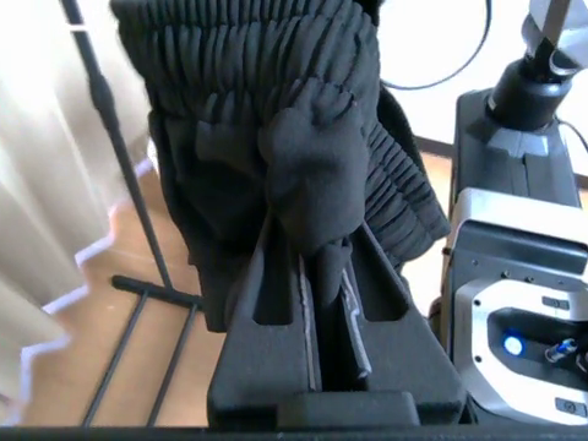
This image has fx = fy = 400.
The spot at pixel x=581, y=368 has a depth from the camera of forty centimetres.
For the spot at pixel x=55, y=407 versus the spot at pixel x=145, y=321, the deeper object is the spot at pixel x=145, y=321.
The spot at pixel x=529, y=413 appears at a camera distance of thirty-seven centimetres.
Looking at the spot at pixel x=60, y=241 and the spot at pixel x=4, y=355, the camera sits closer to the spot at pixel x=4, y=355.
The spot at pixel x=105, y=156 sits one hundred eighteen centimetres from the camera.
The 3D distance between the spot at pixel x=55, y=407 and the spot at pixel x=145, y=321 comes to thirty-two centimetres.
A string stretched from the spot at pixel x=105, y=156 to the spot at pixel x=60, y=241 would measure twenty-eight centimetres.
